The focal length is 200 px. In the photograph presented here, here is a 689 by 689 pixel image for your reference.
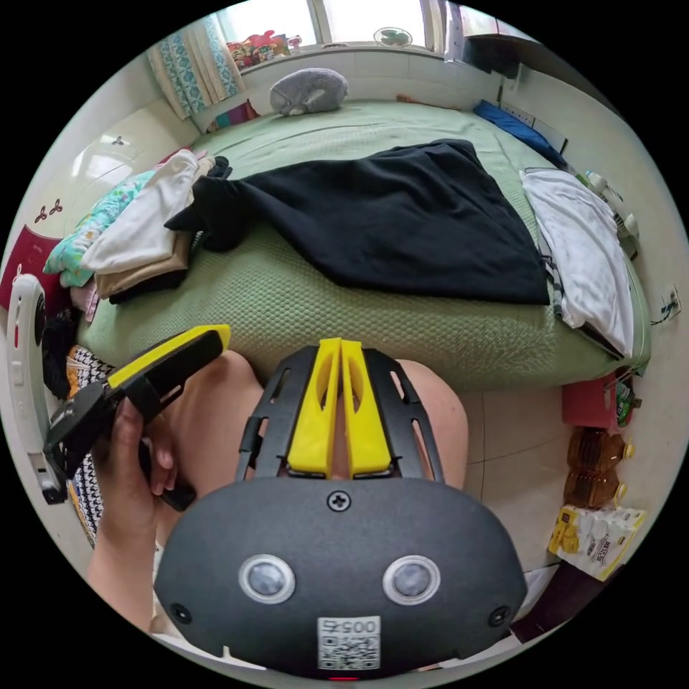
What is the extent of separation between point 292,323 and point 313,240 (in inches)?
3.93

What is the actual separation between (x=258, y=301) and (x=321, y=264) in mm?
87

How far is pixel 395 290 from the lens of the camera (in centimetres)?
19.5

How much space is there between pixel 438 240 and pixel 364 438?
226 millimetres

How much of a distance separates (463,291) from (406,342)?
84 millimetres

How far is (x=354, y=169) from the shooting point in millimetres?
218

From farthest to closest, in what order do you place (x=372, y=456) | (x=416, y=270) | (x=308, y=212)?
(x=308, y=212) → (x=416, y=270) → (x=372, y=456)

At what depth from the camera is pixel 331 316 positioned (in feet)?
0.68

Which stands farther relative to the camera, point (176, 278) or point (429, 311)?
point (176, 278)

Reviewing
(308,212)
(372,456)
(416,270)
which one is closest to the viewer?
(372,456)

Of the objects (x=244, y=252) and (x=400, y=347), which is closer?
(x=400, y=347)

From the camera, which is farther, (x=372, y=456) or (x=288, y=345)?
(x=288, y=345)

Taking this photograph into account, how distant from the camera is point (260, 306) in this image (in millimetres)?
219

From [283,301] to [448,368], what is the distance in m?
0.20

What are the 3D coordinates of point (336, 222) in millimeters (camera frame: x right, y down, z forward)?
(-13, -154, 218)

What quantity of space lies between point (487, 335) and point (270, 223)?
285 millimetres

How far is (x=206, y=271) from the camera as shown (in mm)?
255

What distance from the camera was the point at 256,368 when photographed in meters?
0.23

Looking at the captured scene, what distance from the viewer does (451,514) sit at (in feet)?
0.13

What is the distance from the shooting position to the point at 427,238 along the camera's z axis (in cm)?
19.7

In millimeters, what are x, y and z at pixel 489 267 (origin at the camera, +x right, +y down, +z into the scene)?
(163, -92, 183)

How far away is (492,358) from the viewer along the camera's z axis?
7.57 inches

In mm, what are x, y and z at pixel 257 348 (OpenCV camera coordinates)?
(-105, 0, 222)
